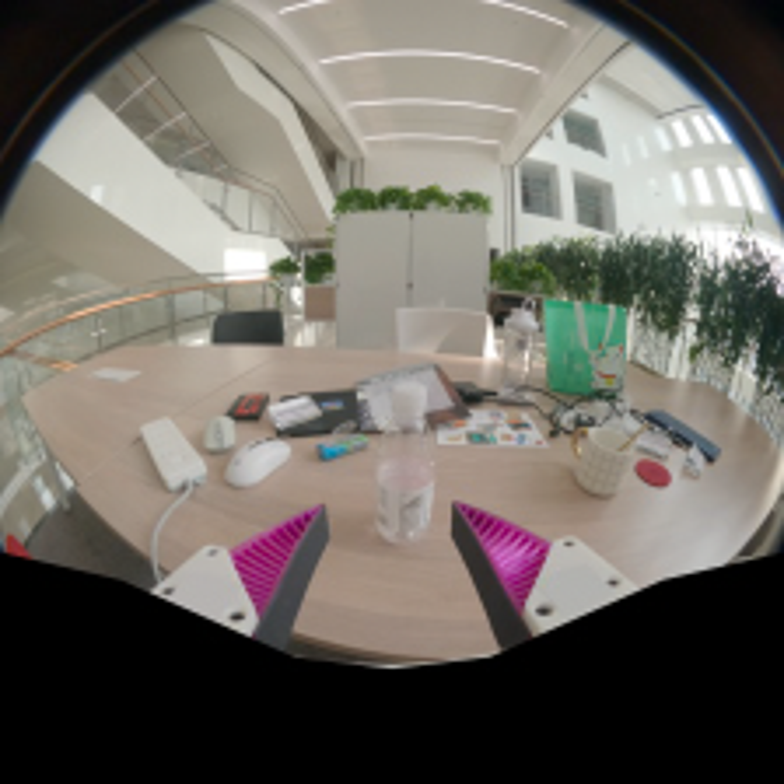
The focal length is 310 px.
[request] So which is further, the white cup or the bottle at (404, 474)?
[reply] the white cup
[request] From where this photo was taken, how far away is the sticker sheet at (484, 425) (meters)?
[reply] 0.577 m
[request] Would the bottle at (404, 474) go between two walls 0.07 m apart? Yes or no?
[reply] yes
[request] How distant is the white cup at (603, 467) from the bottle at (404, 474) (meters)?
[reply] 0.287 m
